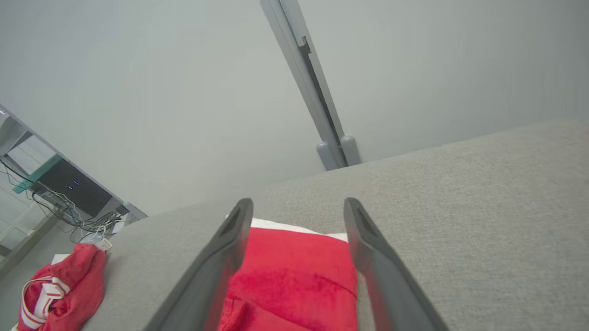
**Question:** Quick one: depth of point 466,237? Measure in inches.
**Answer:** 7.6 in or so.

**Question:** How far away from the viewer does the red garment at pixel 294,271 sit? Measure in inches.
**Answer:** Close to 7.5 in.

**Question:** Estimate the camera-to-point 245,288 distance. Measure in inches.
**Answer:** Roughly 7.9 in from the viewpoint.

